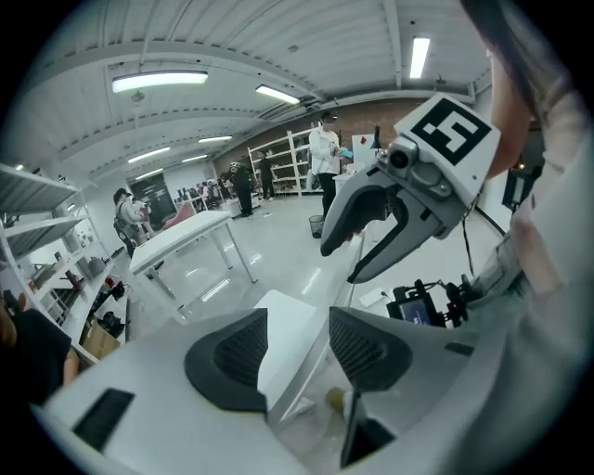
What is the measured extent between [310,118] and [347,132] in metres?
1.23

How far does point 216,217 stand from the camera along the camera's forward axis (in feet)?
3.21

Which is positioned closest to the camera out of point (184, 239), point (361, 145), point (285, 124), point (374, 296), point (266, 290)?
point (184, 239)

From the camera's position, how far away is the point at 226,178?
10.732 ft

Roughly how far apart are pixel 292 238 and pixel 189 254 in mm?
2007

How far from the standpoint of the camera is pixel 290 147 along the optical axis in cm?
412.9

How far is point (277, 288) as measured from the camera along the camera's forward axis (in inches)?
50.86

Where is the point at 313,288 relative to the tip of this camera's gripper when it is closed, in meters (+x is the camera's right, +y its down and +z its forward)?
(0.125, 0.401, 1.119)

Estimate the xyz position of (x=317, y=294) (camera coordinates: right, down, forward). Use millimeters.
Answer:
(166, 489, 1157)

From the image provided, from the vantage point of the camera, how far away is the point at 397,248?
101 mm

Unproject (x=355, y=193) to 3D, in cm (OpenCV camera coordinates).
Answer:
(5.6, -4.5, 12.9)

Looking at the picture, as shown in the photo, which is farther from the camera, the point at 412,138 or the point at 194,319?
the point at 194,319

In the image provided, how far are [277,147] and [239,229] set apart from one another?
3.42 meters

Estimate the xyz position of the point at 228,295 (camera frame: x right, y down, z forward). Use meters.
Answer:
(-0.720, 0.588, 1.290)

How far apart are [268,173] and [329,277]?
3985 millimetres

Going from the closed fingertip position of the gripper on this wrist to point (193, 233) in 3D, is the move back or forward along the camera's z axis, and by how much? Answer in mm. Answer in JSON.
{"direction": "forward", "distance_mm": 718}

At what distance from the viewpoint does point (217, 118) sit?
278.8cm

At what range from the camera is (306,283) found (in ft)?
4.22

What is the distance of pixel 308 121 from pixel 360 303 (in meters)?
4.80

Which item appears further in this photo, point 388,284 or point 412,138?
point 388,284

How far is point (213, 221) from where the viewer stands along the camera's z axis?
3.096ft

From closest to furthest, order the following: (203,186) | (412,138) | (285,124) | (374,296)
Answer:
(412,138)
(374,296)
(285,124)
(203,186)

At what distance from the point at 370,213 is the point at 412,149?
0.09m

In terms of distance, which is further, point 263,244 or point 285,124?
point 285,124

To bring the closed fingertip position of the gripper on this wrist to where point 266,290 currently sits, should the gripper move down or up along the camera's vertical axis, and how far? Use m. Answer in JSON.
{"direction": "down", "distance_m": 0.455}

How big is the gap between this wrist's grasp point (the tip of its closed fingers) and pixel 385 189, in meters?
0.12

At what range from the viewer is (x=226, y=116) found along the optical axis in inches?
106.87
